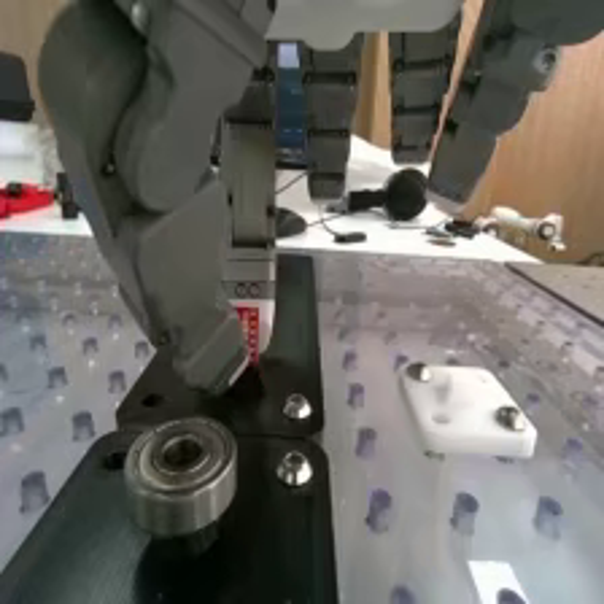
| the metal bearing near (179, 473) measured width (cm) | 2.3 |
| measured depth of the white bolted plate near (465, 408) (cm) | 13.5 |
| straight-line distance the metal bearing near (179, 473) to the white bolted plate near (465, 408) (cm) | 10.2 |
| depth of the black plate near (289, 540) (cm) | 8.5 |
